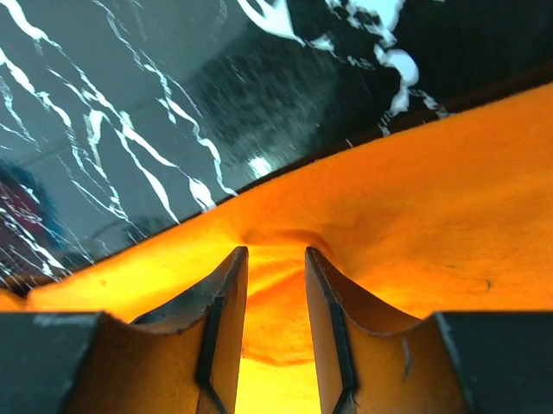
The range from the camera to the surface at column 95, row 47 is 135 millimeters.
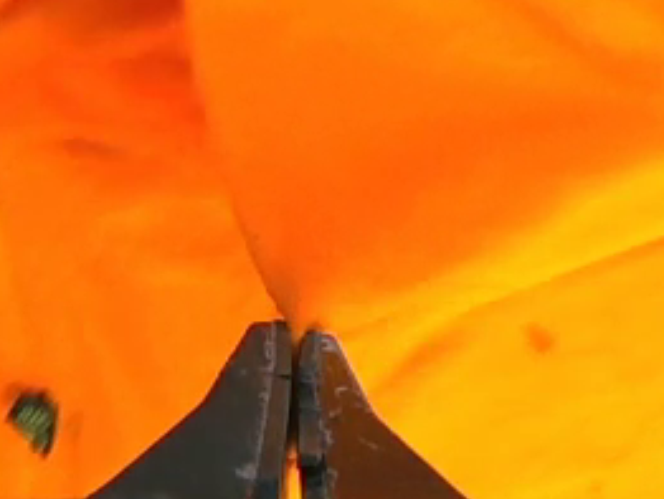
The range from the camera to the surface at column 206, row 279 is 252 millimeters.
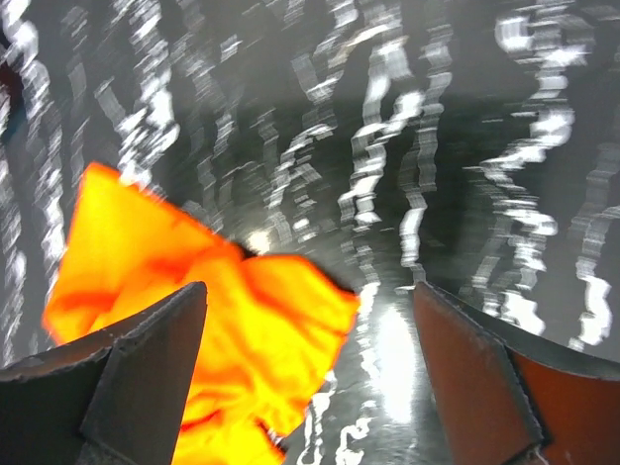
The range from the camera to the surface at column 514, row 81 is 289 millimeters.
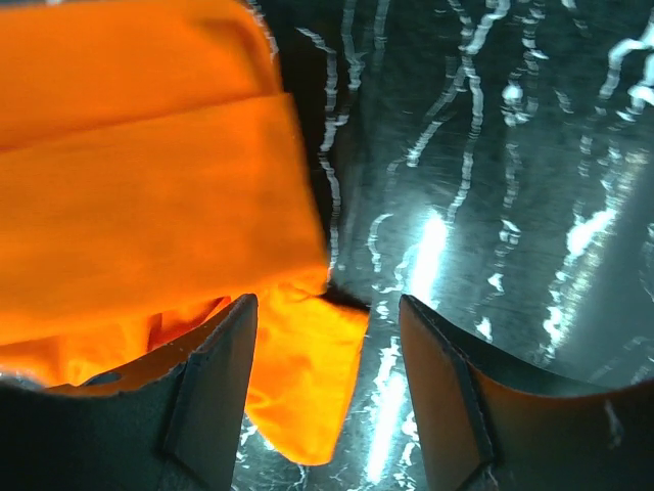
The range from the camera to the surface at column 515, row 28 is 184 millimeters.
